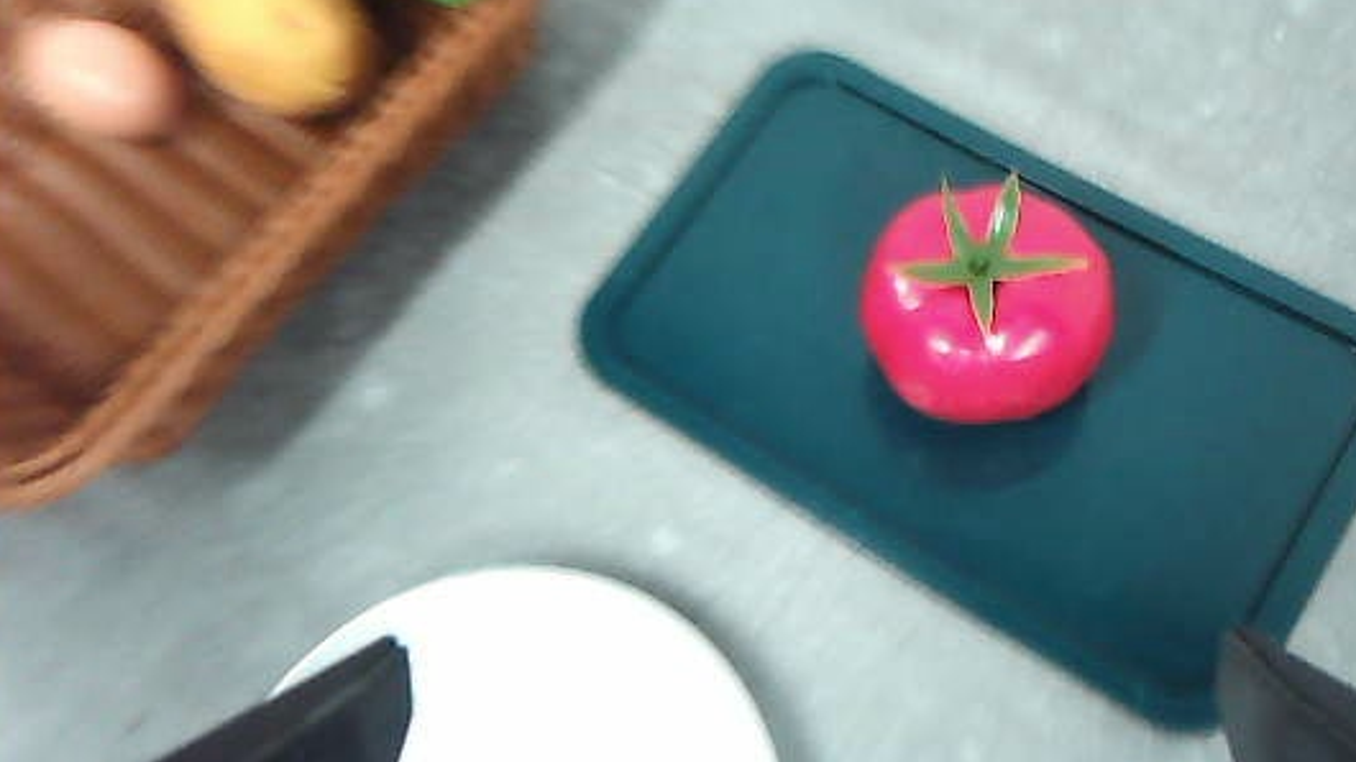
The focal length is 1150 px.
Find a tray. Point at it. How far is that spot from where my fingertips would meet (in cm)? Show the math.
Where the fingertips would meet: pixel (825, 670), depth ≈ 12.3 cm
Tray: pixel (1162, 512), depth ≈ 38.8 cm
Ahead = object depth - fingertip depth = 38.8 - 12.3 = 26.5 cm
Right of the fingertips ≈ 11.6 cm
Down from the fingertips ≈ 1.1 cm
Total distance = √(ahead² + right² + down²) = √(26.5² + 11.6² + 1.1²) = 28.9 cm
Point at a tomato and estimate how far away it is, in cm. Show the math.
Position in the image: (986, 308)
Edge pixels: (860, 314), (1112, 286)
Apparent size = √((1112 - 860)² + (314 - 286)²) = 254 px
Actual size ≈ 7.9 cm
Depth = focal length × actual size / apparent size = 1150 × 7.9 / 254 = 35.8 cm
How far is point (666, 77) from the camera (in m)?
0.467
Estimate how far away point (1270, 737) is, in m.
0.109
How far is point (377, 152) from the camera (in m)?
0.389
